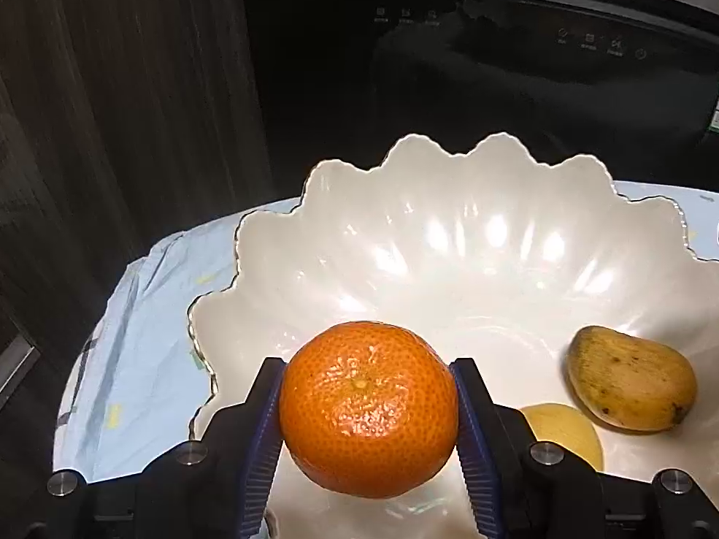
**If each half of the frame held a separate inventory, which half's inventory, left or right, would contain the white scalloped bowl at column 488, row 250?**
Right.

**Pushing the white scalloped bowl at column 488, row 250 rightward: does that bring it nearer the image centre?**
No.

